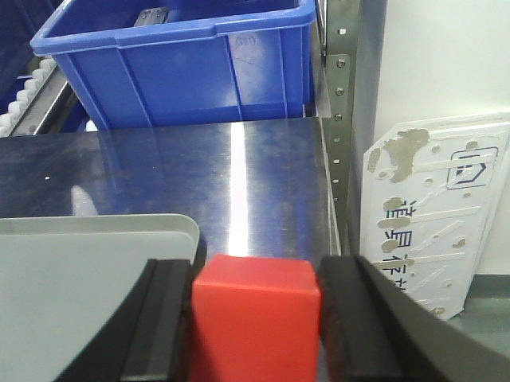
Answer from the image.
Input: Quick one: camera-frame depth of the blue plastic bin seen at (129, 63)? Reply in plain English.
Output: The blue plastic bin seen at (129, 63) sits 498 mm from the camera.
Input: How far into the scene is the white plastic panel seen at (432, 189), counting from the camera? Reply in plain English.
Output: In camera coordinates, the white plastic panel seen at (432, 189) has a depth of 868 mm.
